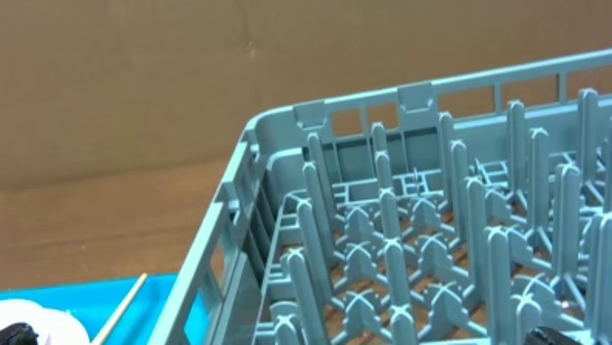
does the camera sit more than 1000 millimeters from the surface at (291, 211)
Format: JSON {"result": false}
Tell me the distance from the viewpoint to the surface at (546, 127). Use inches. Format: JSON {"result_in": 17.1}
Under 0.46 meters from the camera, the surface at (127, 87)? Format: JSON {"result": false}
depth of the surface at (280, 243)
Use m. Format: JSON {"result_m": 0.428}
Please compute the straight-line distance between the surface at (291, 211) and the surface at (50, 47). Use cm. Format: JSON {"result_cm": 38.6}
